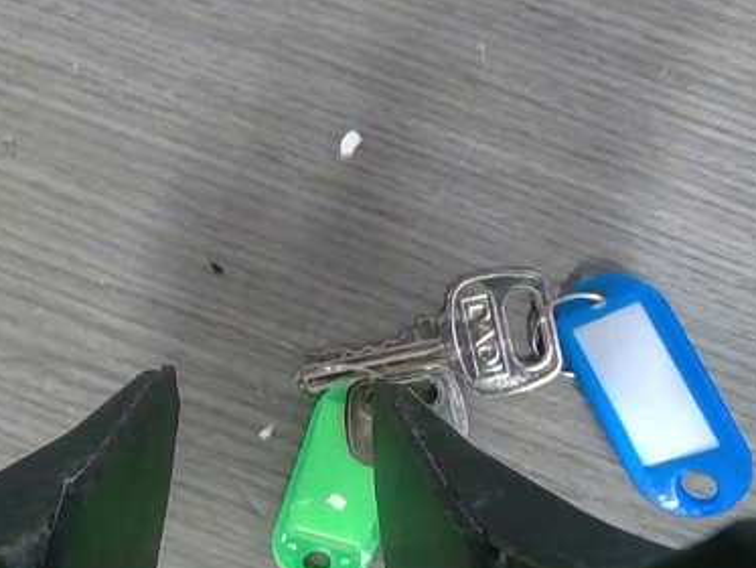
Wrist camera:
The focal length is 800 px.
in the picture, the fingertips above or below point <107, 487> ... above
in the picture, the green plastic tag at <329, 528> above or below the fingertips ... below
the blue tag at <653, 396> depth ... 146 mm
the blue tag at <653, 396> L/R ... right
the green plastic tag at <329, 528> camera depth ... 164 mm
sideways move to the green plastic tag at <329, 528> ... 12 mm right
